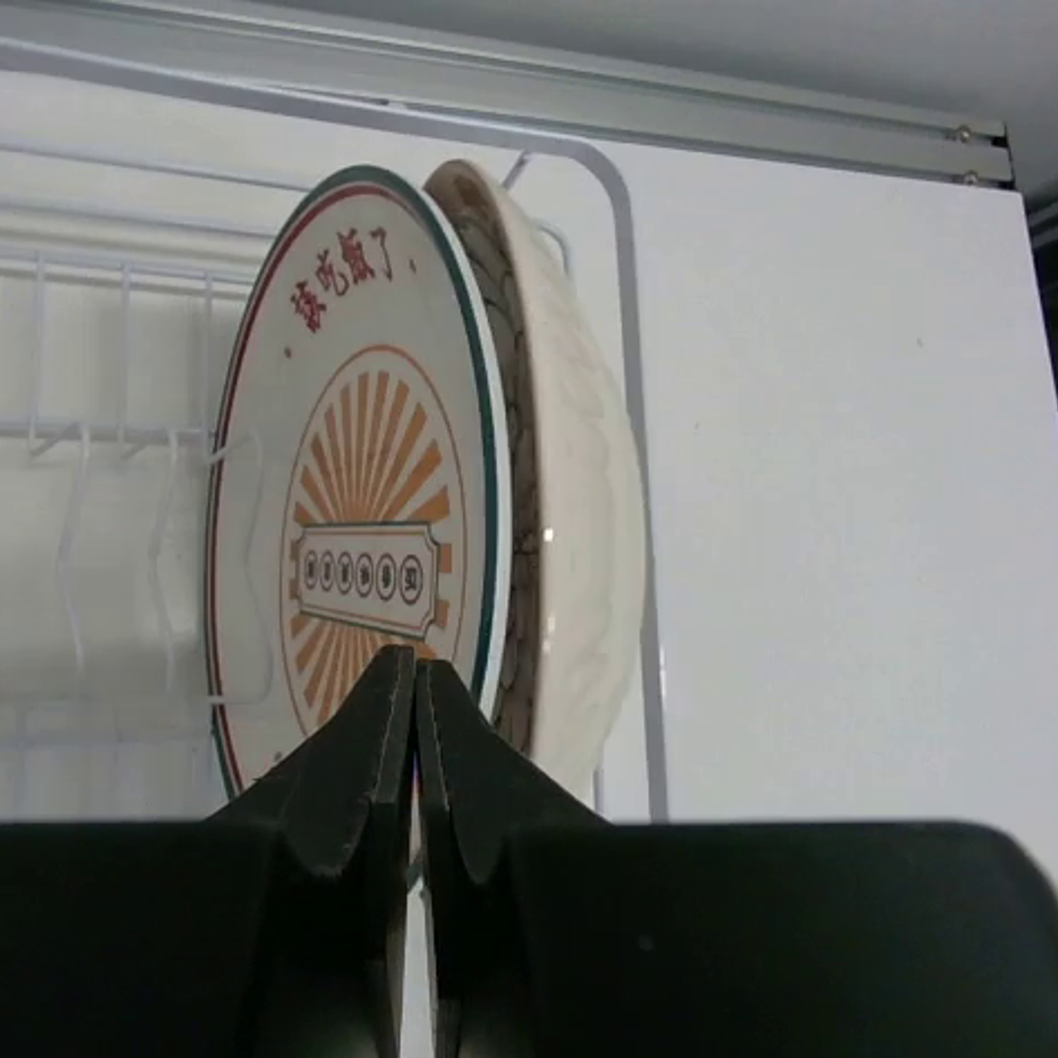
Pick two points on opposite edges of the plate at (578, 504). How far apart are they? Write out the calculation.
True size ~ 11.7 cm
Opposite edges: (516, 203), (591, 770)
Size in the image = sqrt((591 - 516)**2 + (770 - 203)**2) = 572 px
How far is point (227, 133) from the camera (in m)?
0.366
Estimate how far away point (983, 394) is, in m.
0.491
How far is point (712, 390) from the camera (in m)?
0.428
